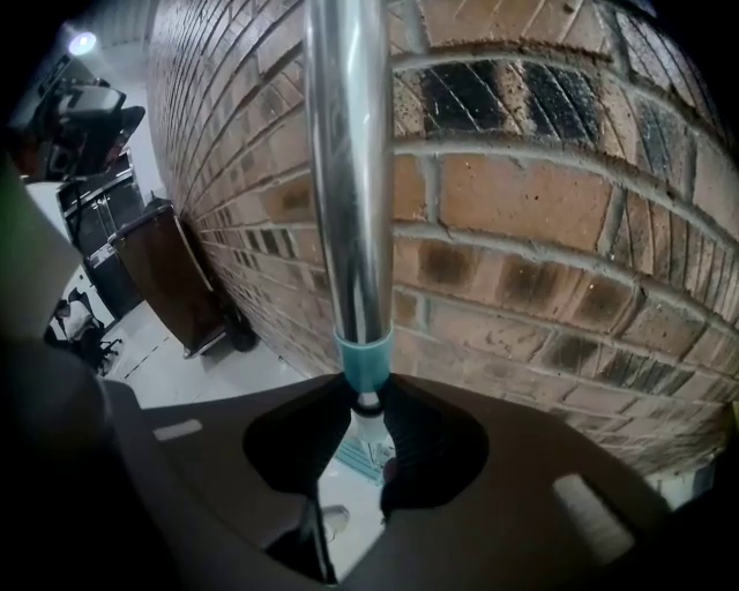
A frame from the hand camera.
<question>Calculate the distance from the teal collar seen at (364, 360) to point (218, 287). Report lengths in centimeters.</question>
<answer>Roughly 159.7cm.</answer>
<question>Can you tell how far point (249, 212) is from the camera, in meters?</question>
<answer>Roughly 0.261m.</answer>
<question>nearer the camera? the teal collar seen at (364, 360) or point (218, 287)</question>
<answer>The teal collar seen at (364, 360).</answer>
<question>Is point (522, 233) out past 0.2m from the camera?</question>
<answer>No.</answer>
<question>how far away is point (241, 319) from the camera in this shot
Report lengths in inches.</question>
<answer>Roughly 41.7in.</answer>
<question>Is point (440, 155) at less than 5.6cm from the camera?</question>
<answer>No.</answer>
